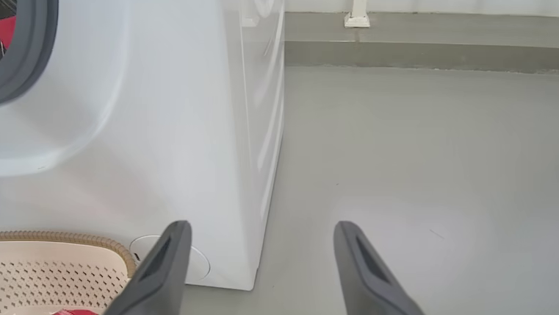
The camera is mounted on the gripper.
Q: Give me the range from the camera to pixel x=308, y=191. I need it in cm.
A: 64.9 cm.
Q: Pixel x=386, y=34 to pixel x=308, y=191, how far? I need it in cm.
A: 61.3 cm.
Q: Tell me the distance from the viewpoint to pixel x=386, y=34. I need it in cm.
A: 104.6 cm.
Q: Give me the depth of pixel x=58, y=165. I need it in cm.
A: 35.5 cm.
